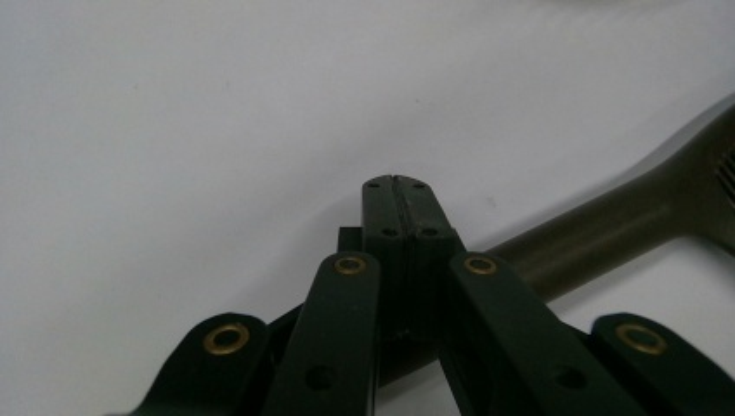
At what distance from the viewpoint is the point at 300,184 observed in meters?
0.12

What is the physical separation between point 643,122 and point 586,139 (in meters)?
0.02

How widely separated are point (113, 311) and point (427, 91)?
12.3cm

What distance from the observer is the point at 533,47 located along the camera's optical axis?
132mm

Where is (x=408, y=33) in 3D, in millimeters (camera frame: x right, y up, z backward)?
(15, 65, -140)

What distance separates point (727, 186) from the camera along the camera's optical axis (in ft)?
0.31

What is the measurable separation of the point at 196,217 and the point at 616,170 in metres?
0.13

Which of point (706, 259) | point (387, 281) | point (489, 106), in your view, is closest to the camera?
point (387, 281)

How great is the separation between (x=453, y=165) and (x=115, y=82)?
132mm

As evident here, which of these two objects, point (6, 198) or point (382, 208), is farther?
point (6, 198)

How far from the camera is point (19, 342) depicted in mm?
114

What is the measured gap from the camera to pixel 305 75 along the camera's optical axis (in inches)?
5.40

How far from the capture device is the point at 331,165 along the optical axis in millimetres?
124

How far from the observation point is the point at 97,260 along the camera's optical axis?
12.0 centimetres

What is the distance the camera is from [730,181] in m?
0.09

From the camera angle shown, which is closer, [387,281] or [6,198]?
[387,281]

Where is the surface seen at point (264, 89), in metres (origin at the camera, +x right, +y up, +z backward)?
(-0.038, 0.043, -0.137)

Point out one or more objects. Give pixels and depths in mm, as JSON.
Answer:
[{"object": "spatula handle", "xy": [609, 227], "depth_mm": 90}]
